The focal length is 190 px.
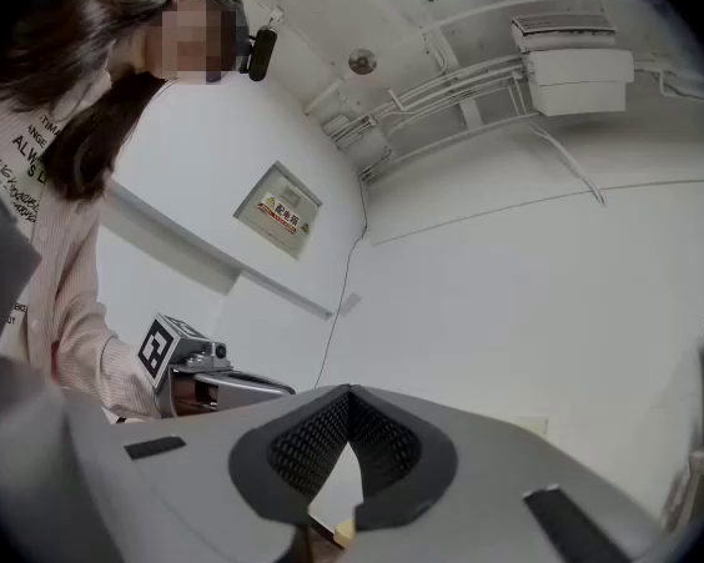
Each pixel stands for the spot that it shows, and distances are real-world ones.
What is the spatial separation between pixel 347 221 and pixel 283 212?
0.585m

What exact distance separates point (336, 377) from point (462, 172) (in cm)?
180.3

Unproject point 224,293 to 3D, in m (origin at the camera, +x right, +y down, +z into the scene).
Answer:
(-0.667, 0.062, 0.873)

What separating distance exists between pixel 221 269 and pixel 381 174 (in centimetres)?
176.1

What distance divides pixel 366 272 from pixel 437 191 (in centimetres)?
87.7

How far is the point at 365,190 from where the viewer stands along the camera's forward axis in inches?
74.38

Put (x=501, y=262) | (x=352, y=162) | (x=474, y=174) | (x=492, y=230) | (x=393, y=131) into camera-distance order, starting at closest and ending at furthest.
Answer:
(x=501, y=262) → (x=492, y=230) → (x=474, y=174) → (x=393, y=131) → (x=352, y=162)

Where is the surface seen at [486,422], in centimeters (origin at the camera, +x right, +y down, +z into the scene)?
(6.4, 6.6, 6.5)

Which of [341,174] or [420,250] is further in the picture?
[341,174]

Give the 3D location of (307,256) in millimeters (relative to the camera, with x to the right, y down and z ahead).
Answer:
(-289, -164, 1211)

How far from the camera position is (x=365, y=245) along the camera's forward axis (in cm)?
154.0

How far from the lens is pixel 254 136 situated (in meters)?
1.018

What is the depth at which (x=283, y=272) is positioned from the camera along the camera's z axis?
41.73 inches

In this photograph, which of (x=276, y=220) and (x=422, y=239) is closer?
(x=276, y=220)

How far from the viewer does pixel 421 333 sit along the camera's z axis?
95.7cm

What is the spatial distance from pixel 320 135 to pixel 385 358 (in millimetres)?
1963

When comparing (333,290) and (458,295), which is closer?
(458,295)

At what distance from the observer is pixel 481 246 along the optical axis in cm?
96.6

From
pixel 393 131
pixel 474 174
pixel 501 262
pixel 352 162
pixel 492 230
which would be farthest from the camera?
pixel 352 162

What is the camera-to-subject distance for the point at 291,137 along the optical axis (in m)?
1.266

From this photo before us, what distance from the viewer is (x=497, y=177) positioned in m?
1.071

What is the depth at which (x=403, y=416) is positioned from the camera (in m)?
0.077

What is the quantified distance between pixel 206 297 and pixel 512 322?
1469 mm
